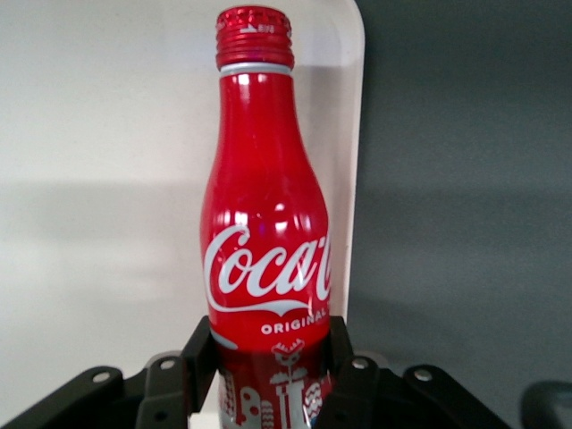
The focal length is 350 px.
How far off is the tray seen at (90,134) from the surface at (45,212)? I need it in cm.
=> About 5.1 cm apart.
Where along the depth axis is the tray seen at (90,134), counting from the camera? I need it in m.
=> 0.180 m, roughly.
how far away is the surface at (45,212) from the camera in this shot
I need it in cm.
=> I'd say 18.6 cm.
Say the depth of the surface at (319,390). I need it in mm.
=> Roughly 128 mm from the viewpoint.
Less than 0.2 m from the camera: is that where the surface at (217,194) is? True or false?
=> true
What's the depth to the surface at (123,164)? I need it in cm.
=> 18.2 cm, roughly.
